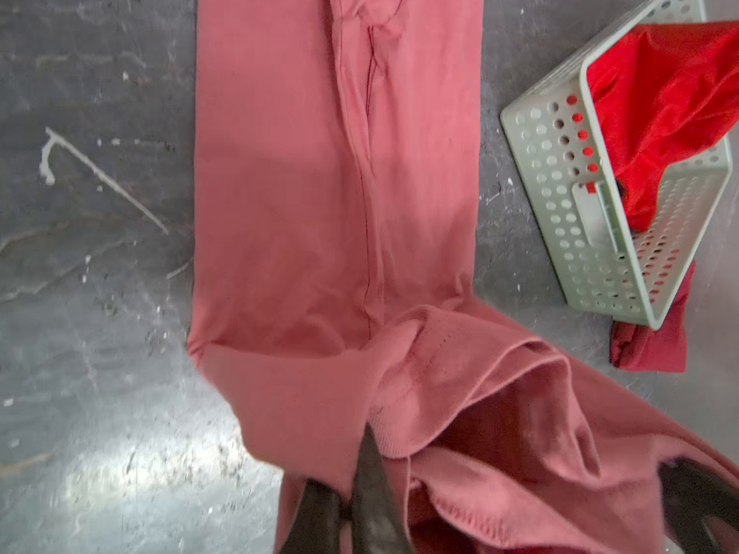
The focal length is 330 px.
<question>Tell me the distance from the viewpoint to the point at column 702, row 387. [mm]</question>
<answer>Approximately 576 millimeters.</answer>
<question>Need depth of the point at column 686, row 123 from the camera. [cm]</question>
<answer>Roughly 38.1 centimeters.</answer>
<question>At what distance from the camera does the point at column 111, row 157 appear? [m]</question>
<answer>0.163 meters, roughly.</answer>
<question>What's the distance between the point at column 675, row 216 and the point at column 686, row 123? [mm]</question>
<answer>Roughly 123 millimeters.</answer>
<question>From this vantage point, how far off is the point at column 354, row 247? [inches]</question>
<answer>9.4 inches or so.</answer>
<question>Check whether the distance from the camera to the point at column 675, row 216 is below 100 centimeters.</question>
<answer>Yes</answer>
